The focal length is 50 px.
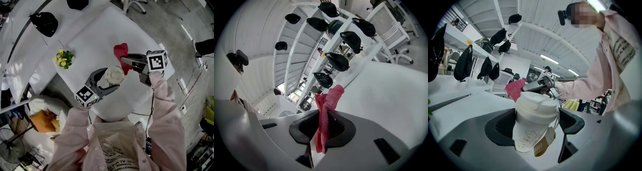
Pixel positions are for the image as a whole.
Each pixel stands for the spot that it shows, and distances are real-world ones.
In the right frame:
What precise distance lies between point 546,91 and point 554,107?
0.14m

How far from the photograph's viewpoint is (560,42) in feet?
5.01

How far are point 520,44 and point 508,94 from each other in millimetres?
3438

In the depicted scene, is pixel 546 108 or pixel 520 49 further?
pixel 520 49

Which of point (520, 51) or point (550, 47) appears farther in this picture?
point (520, 51)

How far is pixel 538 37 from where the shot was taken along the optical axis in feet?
6.08

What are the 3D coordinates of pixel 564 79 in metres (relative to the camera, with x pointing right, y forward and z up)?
(3.100, 5.099, 0.571)

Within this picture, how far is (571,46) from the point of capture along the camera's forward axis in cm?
155.3

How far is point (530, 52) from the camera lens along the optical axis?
3.28 m

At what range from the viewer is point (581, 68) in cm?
278.2

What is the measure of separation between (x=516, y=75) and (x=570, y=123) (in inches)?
158.66

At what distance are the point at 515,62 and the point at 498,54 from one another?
175.7 cm

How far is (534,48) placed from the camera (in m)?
2.85

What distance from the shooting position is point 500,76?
0.86 meters

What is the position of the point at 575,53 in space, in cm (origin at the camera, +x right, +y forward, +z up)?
(198.6, 195.7, 156.2)

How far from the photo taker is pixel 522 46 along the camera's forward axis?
9.243 ft

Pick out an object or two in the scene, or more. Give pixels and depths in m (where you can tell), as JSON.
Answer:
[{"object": "brown tag", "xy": [543, 145]}, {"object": "cup", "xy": [533, 122], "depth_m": 0.074}]

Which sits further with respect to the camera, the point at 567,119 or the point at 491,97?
the point at 491,97
